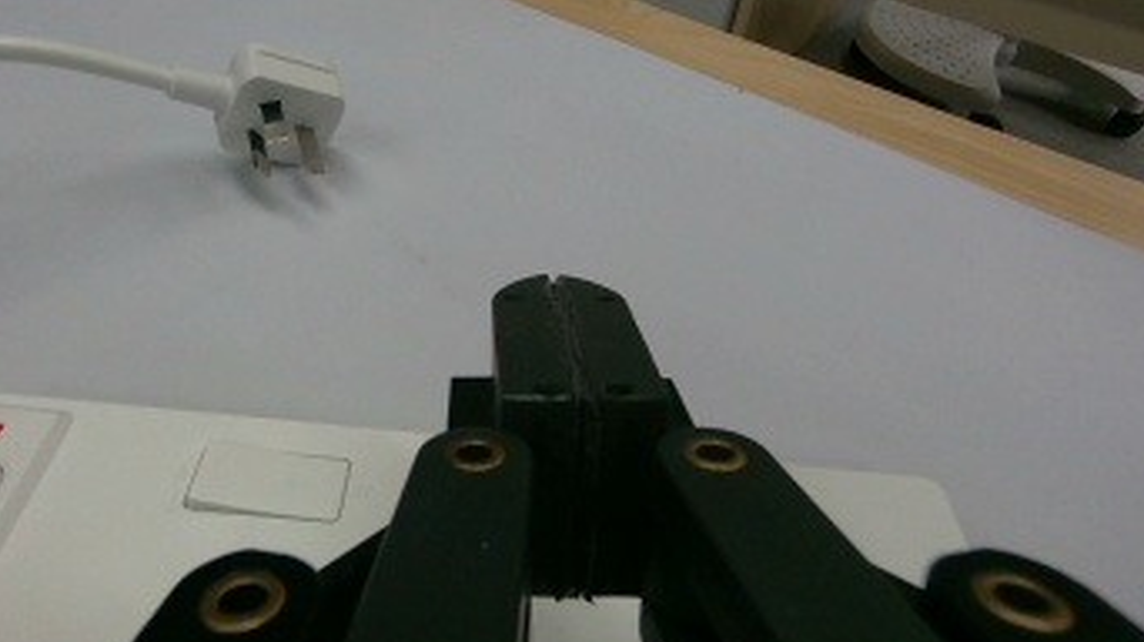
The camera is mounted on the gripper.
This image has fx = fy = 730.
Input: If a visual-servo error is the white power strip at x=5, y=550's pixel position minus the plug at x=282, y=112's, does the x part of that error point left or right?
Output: left
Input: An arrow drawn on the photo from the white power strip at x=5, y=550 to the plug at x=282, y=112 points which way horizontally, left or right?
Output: right
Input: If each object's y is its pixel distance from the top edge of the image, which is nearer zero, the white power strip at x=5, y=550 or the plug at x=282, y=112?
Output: the plug
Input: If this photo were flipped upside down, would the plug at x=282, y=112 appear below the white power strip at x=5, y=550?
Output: yes
